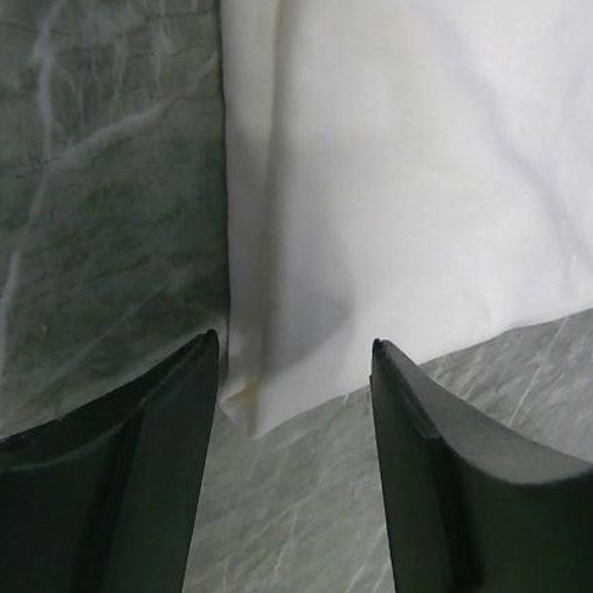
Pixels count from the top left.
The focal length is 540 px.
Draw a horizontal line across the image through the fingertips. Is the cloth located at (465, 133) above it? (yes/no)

Yes.

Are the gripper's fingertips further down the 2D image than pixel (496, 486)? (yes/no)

No.

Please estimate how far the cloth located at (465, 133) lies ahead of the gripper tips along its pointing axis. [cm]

Roughly 6.4 centimetres ahead of the tips.

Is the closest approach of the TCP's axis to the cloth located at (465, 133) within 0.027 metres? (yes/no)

No.

